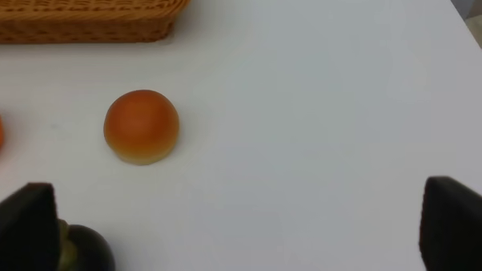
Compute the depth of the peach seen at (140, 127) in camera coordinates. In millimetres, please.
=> 412 millimeters
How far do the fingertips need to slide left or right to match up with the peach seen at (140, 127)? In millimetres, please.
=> left 68 millimeters
